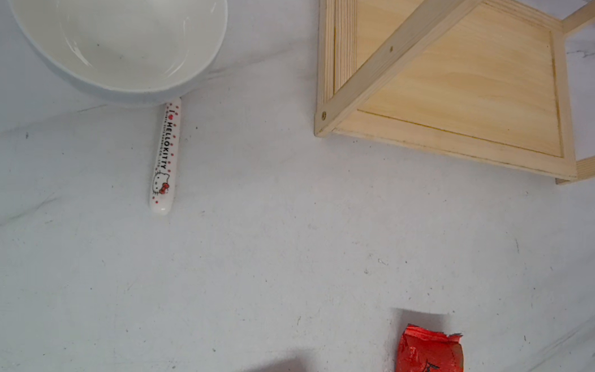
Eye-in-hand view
Q1. From the camera's point of view, is the white Hello Kitty stick seen at 166,156 more than 0.6 m away?
A1. no

Q2. Is the camera closer to point 110,9 than to point 258,31?
A2. yes

Q3. Range to point 534,284?
A3. 0.387 m

Q4. How far does point 562,283 sit from the white Hello Kitty stick seen at 166,156?
A4. 0.415 m

Q5. Range to point 380,103?
A5. 0.331 m

